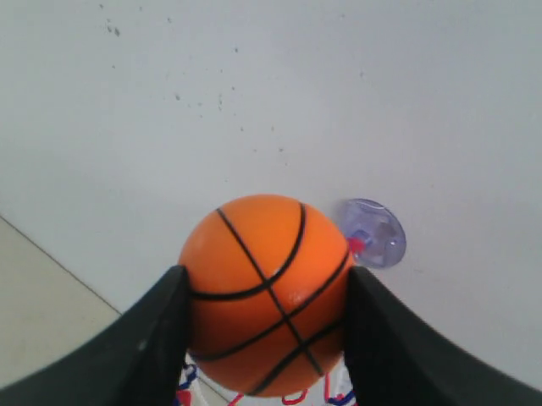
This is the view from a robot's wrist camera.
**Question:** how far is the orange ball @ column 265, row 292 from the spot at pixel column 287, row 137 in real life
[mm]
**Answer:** 142

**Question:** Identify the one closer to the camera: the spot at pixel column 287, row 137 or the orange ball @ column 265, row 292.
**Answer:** orange ball @ column 265, row 292

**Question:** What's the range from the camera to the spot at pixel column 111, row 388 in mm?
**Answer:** 62

